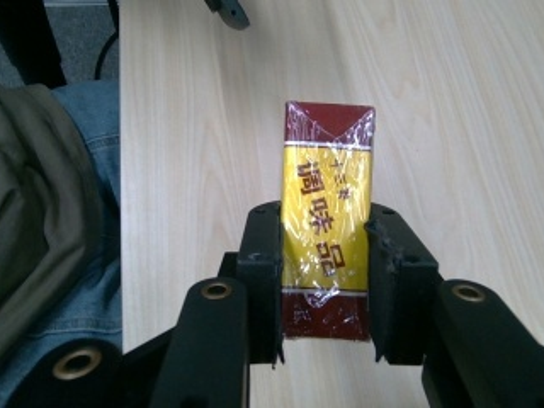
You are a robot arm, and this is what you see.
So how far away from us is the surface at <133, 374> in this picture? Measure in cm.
6.1 cm

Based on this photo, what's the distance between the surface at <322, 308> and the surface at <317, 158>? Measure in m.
0.038 m

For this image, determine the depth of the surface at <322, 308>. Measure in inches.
3.6 in

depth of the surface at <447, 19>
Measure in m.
0.357 m

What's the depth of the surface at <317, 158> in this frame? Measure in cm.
9.6 cm

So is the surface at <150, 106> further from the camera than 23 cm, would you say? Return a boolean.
true

